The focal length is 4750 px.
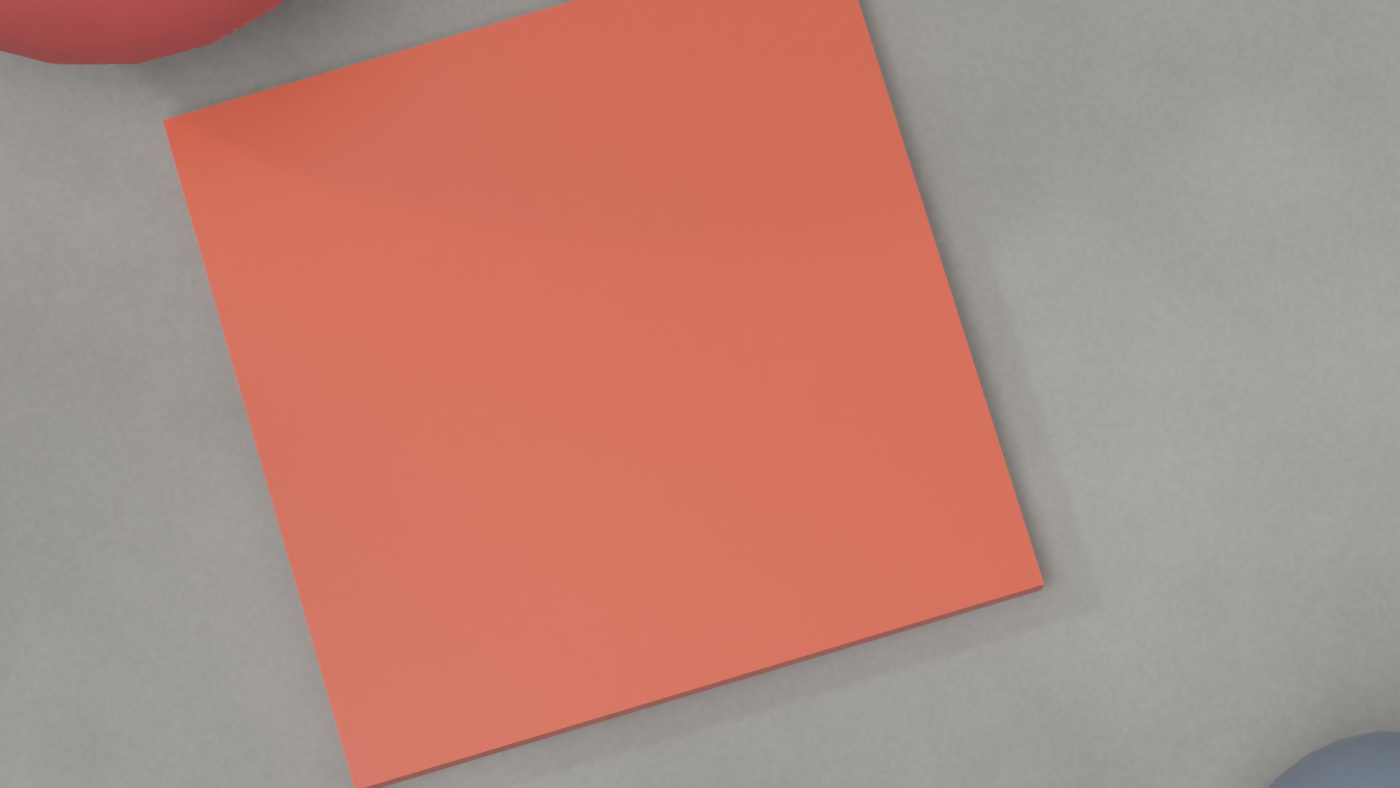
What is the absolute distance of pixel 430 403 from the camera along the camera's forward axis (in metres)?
0.581

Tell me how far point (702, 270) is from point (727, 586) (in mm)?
39

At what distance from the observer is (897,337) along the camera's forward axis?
583mm

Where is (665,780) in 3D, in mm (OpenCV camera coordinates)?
(-4, 47, 577)

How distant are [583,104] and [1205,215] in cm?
7.8

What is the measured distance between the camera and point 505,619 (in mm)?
576

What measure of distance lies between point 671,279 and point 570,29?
0.112 ft

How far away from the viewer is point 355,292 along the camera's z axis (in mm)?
584

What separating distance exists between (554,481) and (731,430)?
22mm

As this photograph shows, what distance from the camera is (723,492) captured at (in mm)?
579

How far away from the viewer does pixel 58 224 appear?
0.591m

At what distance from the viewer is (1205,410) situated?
58.5 cm

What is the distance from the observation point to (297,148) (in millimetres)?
588

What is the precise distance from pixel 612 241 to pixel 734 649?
2.08 inches

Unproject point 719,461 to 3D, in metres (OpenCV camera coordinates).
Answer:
(0.002, 0.008, 0.580)

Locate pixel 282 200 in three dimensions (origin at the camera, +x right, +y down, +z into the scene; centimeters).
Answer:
(-5.2, -2.4, 58.7)

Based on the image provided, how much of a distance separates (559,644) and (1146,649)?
0.235ft

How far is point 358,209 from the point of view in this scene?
23.08 inches
